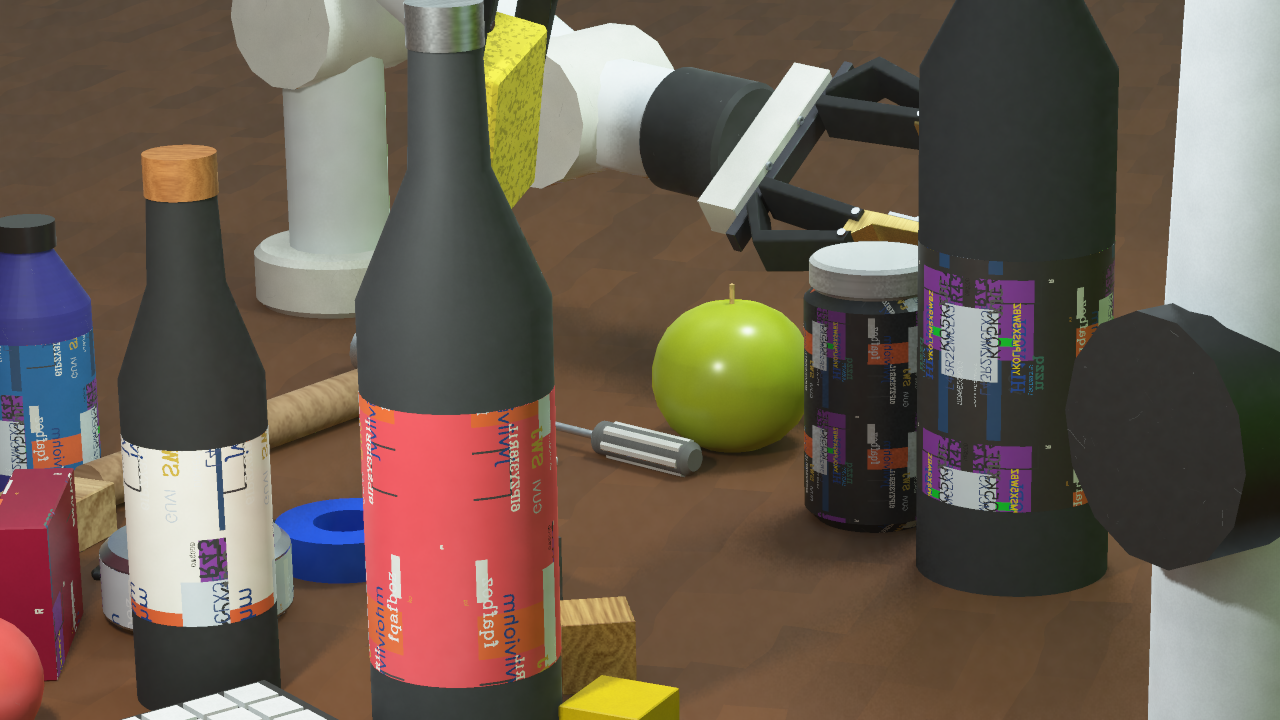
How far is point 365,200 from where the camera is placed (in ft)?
6.397

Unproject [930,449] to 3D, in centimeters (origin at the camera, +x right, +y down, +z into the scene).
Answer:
(13.1, 4.0, 146.5)

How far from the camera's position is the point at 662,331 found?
1903 mm

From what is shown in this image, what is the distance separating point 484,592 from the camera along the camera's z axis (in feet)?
4.084

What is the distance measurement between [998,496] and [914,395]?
0.097 m

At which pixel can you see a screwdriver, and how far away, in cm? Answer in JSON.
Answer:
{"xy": [641, 447], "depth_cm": 164.2}

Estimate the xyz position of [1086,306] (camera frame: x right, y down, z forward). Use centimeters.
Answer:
(19.7, -2.4, 143.1)

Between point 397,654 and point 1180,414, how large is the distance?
0.337 m

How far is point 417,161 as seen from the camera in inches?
48.22

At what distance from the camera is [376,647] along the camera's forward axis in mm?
1271

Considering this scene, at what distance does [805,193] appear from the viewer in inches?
67.35

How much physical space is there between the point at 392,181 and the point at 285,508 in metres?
0.735

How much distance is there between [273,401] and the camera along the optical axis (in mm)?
1687

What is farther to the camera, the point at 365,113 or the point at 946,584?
the point at 365,113

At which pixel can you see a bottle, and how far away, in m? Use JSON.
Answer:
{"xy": [43, 354], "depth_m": 1.589}

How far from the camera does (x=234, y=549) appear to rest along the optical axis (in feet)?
4.332

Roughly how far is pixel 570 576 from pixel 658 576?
1.60 inches
